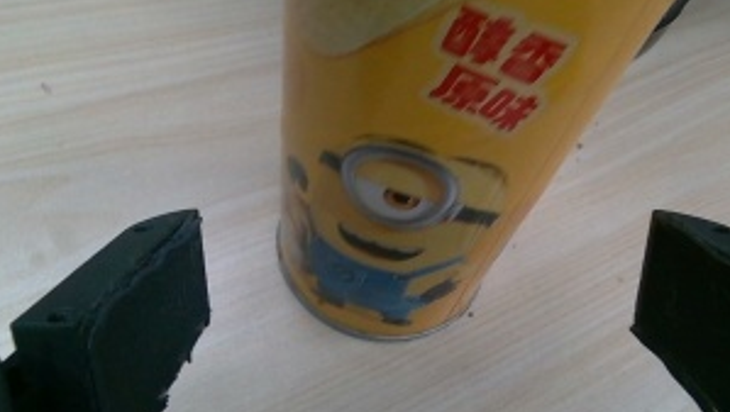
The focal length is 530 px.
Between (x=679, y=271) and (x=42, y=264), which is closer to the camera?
(x=679, y=271)

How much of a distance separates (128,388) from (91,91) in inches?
6.36

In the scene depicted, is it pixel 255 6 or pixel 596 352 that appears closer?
pixel 596 352

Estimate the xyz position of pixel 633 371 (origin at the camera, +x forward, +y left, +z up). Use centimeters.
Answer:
(16.3, -8.4, -5.2)

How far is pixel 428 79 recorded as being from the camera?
0.263 feet

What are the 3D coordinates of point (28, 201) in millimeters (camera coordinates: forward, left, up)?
(169, 106, 2)

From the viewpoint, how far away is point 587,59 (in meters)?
0.077

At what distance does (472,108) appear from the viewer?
8.3 cm

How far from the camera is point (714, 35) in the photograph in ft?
0.942

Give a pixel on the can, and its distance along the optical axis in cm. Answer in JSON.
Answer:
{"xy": [448, 103], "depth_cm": 8.3}

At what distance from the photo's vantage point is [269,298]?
0.161m

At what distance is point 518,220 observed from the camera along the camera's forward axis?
0.396 ft

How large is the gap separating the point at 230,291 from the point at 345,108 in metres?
0.089

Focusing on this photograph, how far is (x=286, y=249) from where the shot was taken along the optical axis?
15.4 centimetres

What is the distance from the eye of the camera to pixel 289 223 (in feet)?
0.464

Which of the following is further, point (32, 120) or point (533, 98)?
point (32, 120)

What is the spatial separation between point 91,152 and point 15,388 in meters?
0.137
